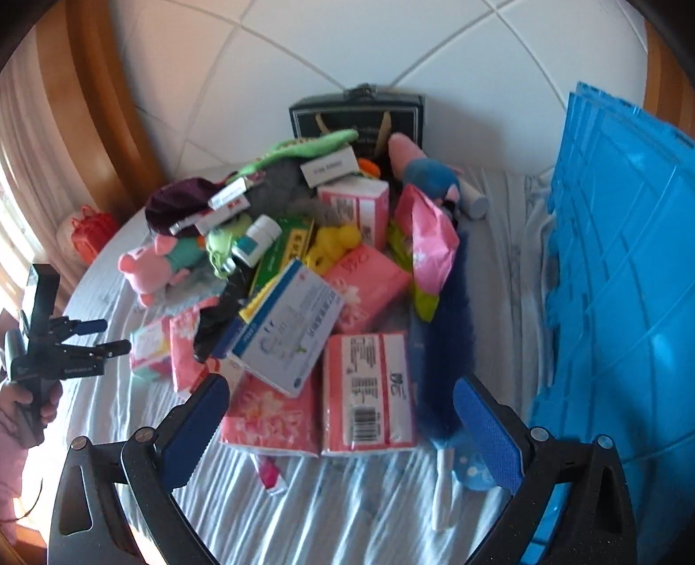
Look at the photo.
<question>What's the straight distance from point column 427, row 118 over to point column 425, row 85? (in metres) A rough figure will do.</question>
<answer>The real-world distance between point column 427, row 118 and point column 425, row 85 is approximately 0.09 metres.</answer>
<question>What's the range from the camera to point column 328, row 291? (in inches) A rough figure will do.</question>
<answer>The depth of point column 328, row 291 is 11 inches.</answer>
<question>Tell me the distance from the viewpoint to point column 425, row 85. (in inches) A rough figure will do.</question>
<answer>Seen from the camera, point column 425, row 85 lies at a depth of 19 inches.</answer>
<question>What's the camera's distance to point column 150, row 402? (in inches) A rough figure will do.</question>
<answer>The camera is separated from point column 150, row 402 by 11 inches.</answer>
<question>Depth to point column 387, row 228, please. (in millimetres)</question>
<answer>The camera sees point column 387, row 228 at a depth of 363 millimetres.</answer>
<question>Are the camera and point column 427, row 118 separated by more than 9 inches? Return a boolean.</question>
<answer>True</answer>
